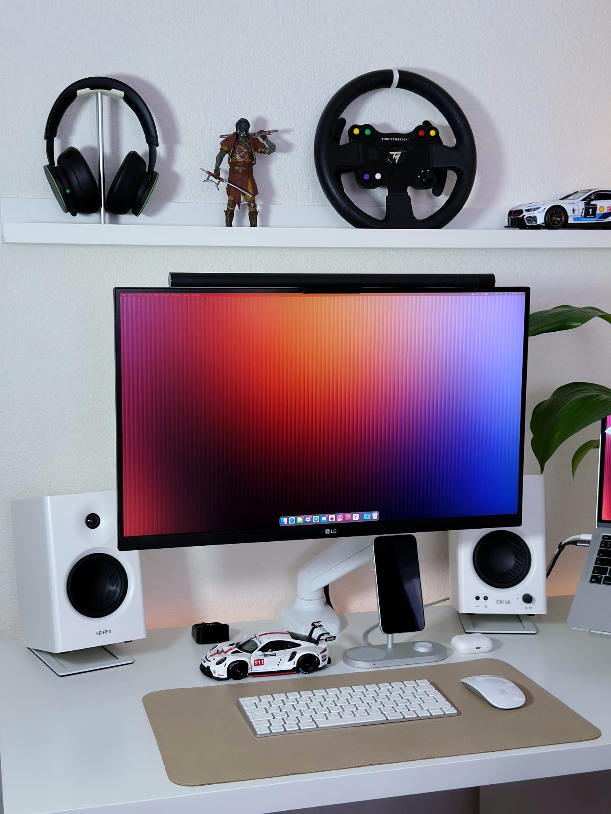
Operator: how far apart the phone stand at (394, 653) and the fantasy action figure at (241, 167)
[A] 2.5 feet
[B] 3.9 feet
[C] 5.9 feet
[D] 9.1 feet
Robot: A
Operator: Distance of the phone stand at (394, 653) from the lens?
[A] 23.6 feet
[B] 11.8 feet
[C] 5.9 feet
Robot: C
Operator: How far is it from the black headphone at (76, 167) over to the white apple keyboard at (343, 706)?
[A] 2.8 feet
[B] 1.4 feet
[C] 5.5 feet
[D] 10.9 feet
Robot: A
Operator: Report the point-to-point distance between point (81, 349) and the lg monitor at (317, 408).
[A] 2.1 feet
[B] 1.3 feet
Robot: B
